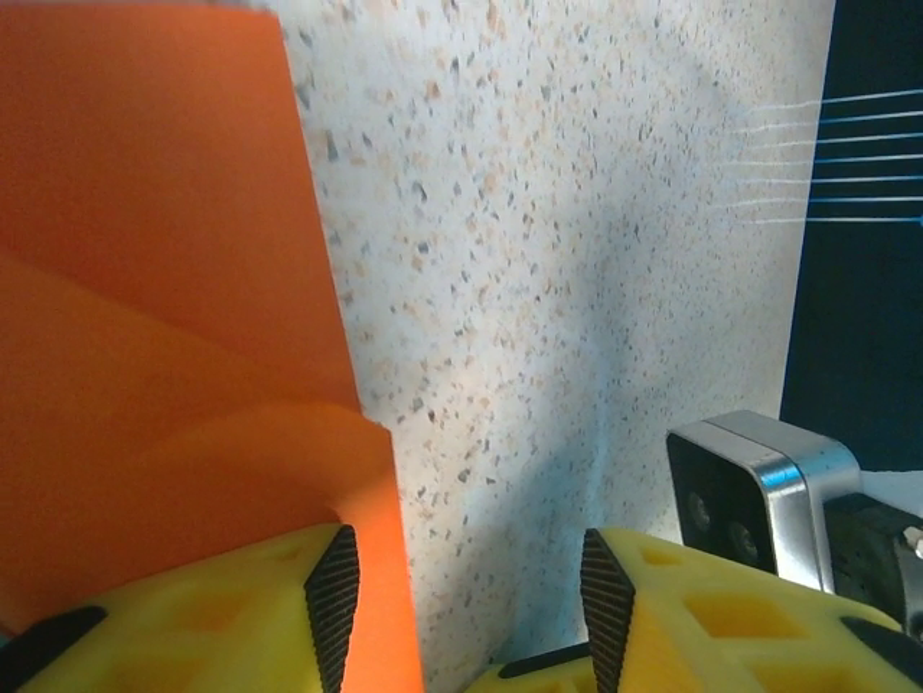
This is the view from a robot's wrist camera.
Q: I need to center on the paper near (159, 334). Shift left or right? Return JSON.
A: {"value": "left"}
